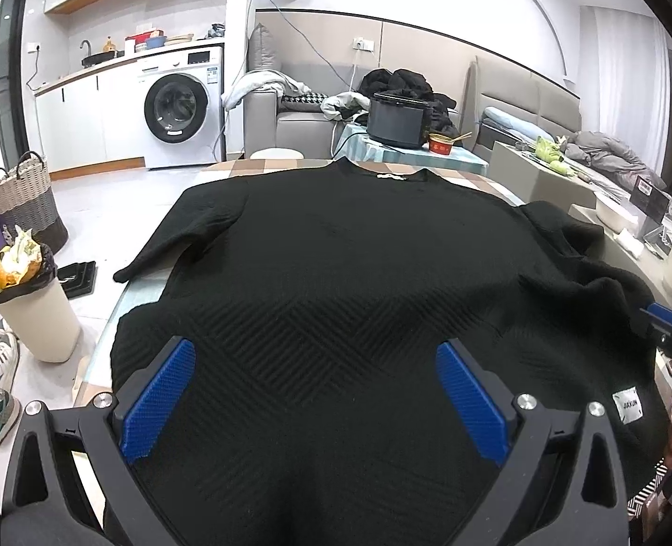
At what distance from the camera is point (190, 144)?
1883 mm

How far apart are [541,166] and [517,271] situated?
0.793 m

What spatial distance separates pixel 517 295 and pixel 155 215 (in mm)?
1749

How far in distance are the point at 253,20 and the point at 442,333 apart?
2661mm

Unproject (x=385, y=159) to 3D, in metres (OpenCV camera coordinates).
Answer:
(0.224, -0.494, 1.191)

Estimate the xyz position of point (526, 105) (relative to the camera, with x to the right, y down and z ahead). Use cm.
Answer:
(221.6, -182.7, 234.5)

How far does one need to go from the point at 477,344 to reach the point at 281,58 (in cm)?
275.3

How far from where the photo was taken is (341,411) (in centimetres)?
20.1

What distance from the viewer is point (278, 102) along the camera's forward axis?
1.683 meters

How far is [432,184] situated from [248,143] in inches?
59.37

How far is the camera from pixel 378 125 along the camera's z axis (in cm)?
120.1

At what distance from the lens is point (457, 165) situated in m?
1.254

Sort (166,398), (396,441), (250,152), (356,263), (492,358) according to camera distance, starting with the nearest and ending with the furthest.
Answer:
(166,398) < (396,441) < (492,358) < (356,263) < (250,152)

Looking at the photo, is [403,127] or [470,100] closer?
[403,127]

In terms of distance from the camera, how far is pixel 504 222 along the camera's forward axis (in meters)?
0.512

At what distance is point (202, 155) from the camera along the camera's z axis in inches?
76.88

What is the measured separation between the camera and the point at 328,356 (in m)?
0.228

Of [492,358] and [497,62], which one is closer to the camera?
[492,358]

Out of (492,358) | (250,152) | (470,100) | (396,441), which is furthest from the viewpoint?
(470,100)

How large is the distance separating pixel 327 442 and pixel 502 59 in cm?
359.5

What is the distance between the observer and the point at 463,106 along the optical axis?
97.34 inches

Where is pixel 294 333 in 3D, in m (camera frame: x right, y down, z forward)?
(-0.033, 0.050, 0.232)

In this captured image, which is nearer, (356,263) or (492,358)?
(492,358)
